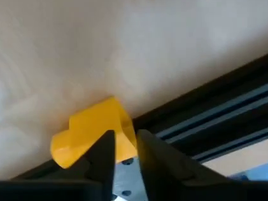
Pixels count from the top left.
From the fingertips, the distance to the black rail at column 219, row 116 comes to 0.07 meters.
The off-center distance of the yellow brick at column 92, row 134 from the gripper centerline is 0.02 meters left.
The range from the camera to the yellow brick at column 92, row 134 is 0.13 meters.
